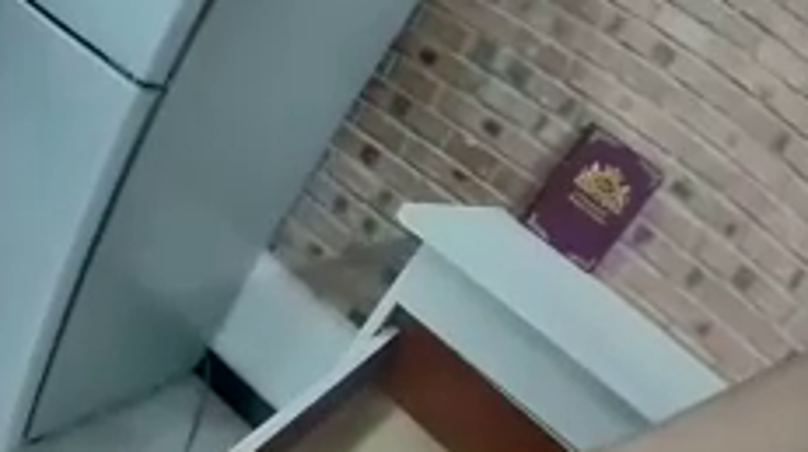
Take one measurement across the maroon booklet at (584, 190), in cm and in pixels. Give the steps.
True size: about 15.8 cm
Edge pixels: (554, 168), (627, 223)
Size in the image = sqrt((627 - 554)^2 + (223 - 168)^2) = 91 px
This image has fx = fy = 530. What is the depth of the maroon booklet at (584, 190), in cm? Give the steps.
Distance = focal length * true size / size in the image = 530 * 15.8 / 91 = 92.0 cm
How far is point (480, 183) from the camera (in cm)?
98.0
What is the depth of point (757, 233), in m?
0.791
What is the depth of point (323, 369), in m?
1.125
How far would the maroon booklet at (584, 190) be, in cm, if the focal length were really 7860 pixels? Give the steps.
Distance = focal length * true size / size in the image = 7860 * 15.8 / 91 = 1364.7 cm
